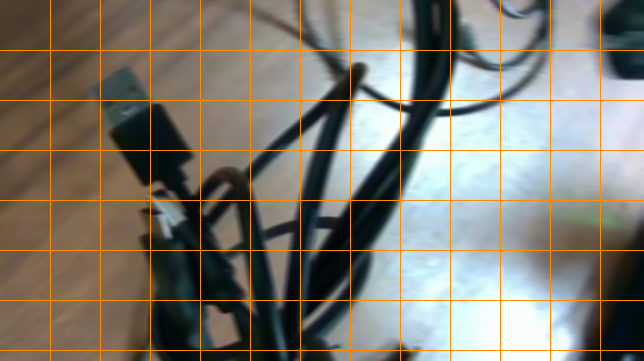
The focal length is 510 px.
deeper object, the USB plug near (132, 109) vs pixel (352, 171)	pixel (352, 171)
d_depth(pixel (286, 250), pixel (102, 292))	41 millimetres
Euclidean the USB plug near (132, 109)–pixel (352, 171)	127 millimetres
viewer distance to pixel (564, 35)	324 millimetres
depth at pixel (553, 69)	319 millimetres
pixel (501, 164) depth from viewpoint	294 millimetres
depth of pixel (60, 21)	166 millimetres
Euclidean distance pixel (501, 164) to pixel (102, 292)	220 millimetres
